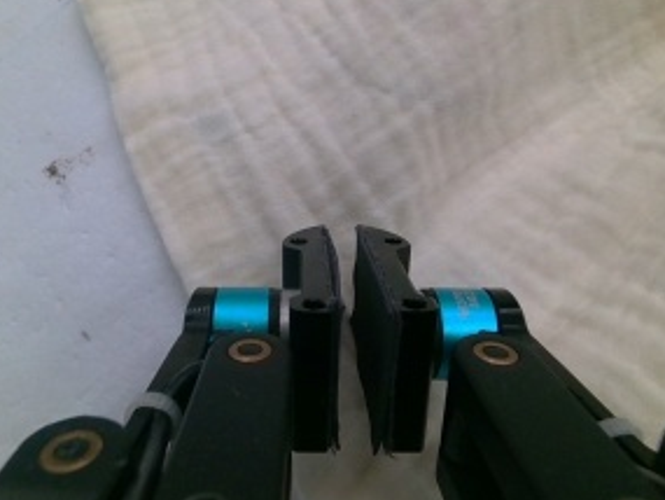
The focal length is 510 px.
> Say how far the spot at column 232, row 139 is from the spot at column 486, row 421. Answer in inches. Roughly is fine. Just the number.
4
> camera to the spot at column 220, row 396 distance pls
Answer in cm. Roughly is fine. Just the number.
6
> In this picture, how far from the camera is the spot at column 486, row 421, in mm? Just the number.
63
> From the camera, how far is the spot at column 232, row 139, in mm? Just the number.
128
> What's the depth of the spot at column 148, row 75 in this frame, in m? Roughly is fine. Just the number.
0.13
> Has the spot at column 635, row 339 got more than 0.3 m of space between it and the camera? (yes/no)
no
